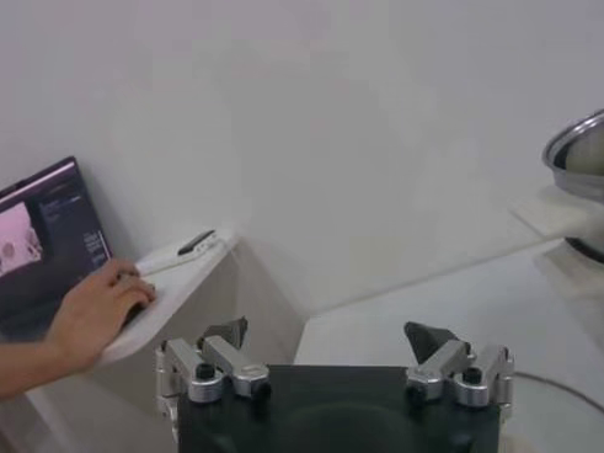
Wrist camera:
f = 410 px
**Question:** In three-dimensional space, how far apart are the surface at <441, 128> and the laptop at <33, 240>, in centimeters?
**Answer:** approx. 78.2 centimeters

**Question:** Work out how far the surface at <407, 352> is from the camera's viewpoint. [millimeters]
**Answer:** approx. 552 millimeters

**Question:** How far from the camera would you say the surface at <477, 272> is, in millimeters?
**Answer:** approx. 655 millimeters

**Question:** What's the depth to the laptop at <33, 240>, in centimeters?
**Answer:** approx. 79.7 centimeters

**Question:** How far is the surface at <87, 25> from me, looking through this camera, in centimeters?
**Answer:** approx. 67.5 centimeters

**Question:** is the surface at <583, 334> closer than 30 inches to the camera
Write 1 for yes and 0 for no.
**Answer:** 1

